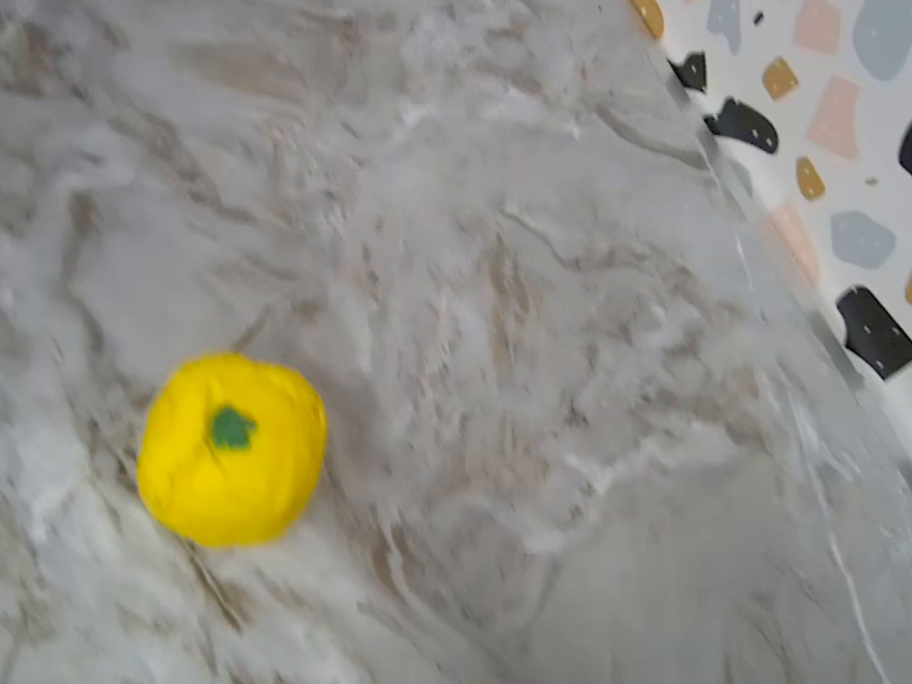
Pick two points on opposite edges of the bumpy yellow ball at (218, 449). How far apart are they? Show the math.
True span ~ 5.6 cm
Edge pixels: (145, 434), (319, 471)
Apparent span = sqrt((319 - 145)**2 + (471 - 434)**2) = 178 px
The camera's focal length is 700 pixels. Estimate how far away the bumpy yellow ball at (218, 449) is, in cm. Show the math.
Depth = focal length * true span / apparent span = 700 * 5.6 / 178 = 22.0 cm
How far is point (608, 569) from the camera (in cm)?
32.5
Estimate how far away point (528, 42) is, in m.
0.422
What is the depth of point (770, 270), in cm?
43.2
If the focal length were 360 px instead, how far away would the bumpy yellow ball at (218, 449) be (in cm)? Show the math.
Depth = focal length * true span / apparent span = 360 * 5.6 / 178 = 11.3 cm
